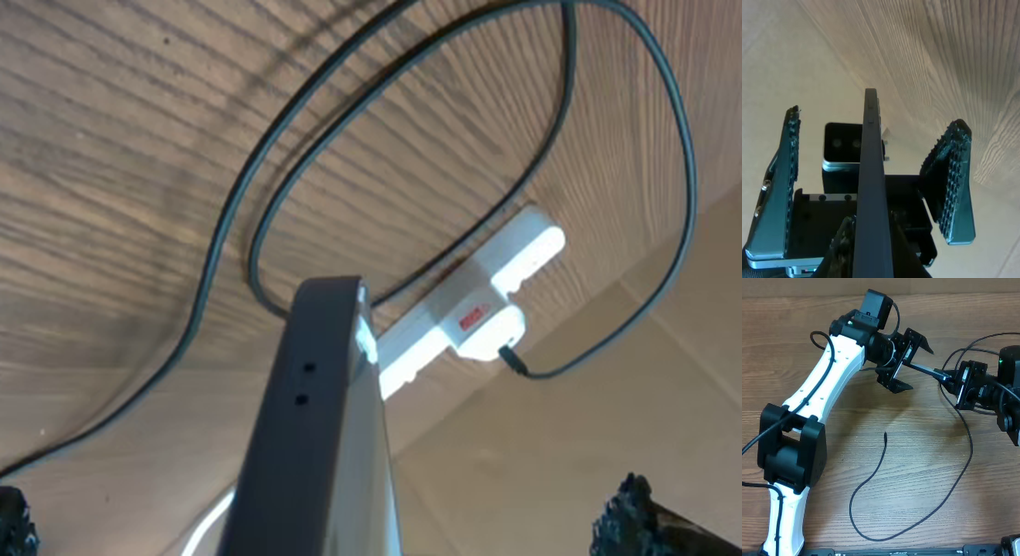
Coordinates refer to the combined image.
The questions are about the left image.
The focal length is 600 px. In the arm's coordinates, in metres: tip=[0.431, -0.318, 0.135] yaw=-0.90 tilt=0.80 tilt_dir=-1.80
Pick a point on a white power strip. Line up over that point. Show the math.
White power strip: at (474, 310)
Spot straight below the gripper: (31, 39)
Gap right in the image ≈ 0.183 m
Gap up in the image ≈ -0.251 m
Image right, in the arm's axes = (cos(yaw), sin(yaw)) = (cos(-0.90), sin(-0.90)) = (0.622, -0.783)
Image up, in the arm's axes = (-sin(yaw), cos(yaw)) = (0.783, 0.622)
Move = gap right × image right + gap up × image up = 0.183 × (0.622, -0.783) + (-0.251) × (0.783, 0.622) = (-0.083, -0.299) m
Target = tip + move = (0.431, -0.318) + (-0.083, -0.299) = (0.348, -0.617) m
Distance to move = √((-0.083)² + (-0.299)²) = 0.310 m
Lined up to begin with (within 0.02 m)? 0.310 ≥ 0.02, so no
